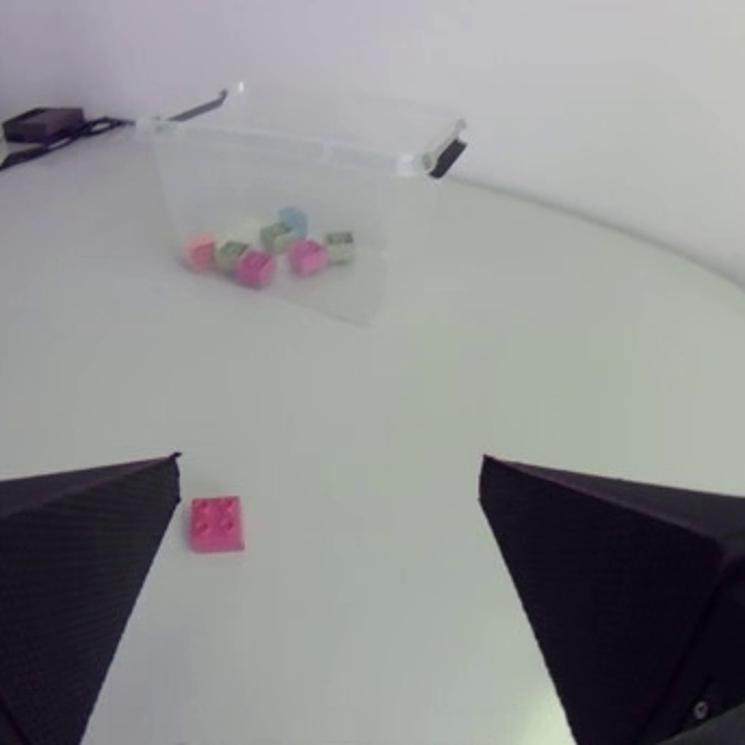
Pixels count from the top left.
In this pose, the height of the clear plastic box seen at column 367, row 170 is 18.1 cm.
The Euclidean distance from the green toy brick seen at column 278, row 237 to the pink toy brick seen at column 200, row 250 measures 10.5 cm.
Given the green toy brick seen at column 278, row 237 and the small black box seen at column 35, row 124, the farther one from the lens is the small black box.
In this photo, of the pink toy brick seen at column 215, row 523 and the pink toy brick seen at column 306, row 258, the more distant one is the pink toy brick seen at column 306, row 258.
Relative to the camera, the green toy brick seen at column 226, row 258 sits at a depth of 49.0 cm.
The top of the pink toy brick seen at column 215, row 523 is 2.1 cm above the table.
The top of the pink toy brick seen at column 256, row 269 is 4.3 cm above the table.
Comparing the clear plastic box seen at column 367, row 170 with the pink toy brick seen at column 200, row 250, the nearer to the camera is the clear plastic box.
